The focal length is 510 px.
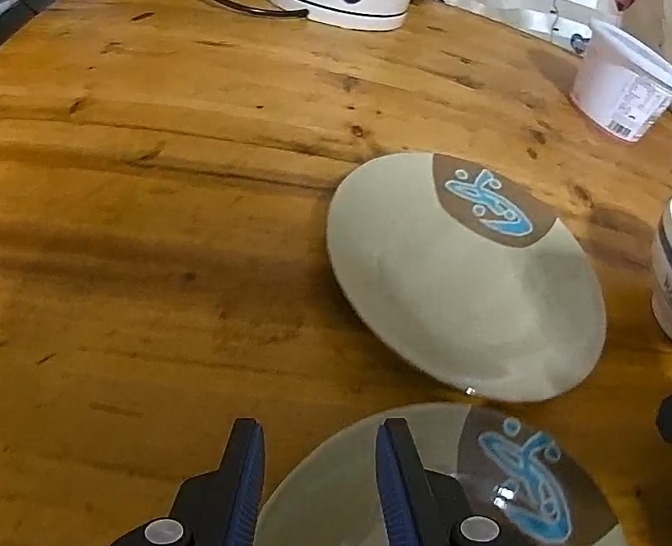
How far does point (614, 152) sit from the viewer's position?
0.42 m

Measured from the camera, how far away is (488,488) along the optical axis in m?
0.17

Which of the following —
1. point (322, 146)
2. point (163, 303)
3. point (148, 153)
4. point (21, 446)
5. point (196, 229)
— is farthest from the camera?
point (322, 146)

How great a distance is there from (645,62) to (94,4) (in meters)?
0.49

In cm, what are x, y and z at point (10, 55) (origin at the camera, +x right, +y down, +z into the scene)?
(-23.7, -16.6, 29.1)

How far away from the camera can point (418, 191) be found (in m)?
0.26

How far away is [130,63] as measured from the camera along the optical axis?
1.012 feet

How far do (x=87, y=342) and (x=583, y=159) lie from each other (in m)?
0.39

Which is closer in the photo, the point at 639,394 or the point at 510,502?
the point at 510,502

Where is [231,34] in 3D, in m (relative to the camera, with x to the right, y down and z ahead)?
(-0.081, -0.190, 0.363)

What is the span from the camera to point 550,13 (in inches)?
23.75

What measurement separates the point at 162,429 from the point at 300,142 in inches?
7.27

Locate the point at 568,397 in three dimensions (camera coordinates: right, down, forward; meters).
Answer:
(0.113, 0.059, 0.221)

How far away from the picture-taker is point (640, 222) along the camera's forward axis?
346 mm

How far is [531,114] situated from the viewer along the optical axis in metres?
0.41

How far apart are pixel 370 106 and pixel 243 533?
304 millimetres

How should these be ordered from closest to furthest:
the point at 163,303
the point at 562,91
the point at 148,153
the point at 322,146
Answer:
the point at 163,303 < the point at 148,153 < the point at 322,146 < the point at 562,91

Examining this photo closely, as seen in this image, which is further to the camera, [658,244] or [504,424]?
[658,244]

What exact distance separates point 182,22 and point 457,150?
0.24 meters

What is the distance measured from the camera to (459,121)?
1.167 feet

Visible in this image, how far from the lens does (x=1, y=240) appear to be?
0.20 meters

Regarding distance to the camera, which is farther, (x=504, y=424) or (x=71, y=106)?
(x=71, y=106)

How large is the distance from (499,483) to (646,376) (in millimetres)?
143
